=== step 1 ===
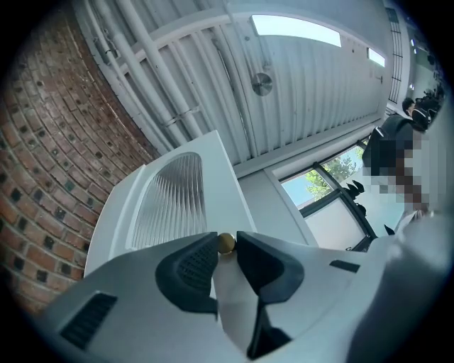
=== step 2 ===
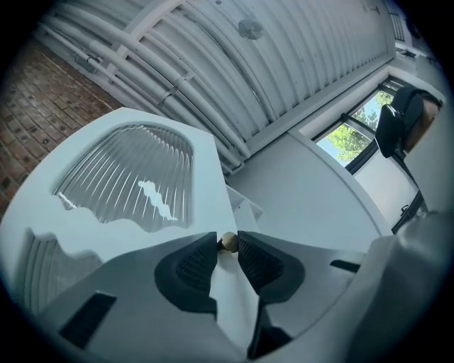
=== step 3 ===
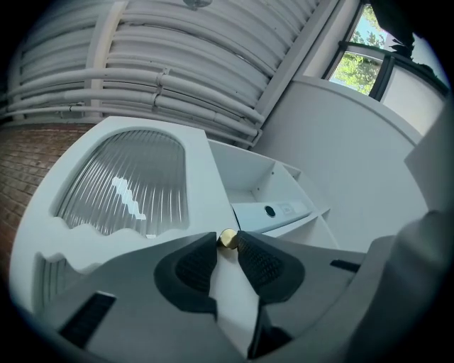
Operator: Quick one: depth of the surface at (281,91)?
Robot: 1.10 metres
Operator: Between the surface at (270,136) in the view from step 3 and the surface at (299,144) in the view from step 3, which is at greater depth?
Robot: the surface at (270,136) in the view from step 3
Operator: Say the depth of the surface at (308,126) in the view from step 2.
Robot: 1.33 metres
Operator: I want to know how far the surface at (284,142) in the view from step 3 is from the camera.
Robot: 1.09 metres
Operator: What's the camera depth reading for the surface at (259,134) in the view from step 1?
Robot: 1.63 metres
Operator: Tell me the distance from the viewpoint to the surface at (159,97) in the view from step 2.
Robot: 0.70 metres
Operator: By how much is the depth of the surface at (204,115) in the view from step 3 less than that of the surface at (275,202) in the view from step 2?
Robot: 0.14 metres
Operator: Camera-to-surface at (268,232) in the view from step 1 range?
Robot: 1.21 metres
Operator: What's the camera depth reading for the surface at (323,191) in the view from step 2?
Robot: 0.80 metres
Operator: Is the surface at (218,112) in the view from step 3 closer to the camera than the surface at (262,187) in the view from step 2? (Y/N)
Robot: Y
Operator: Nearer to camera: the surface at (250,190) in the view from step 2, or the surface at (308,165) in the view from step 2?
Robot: the surface at (308,165) in the view from step 2
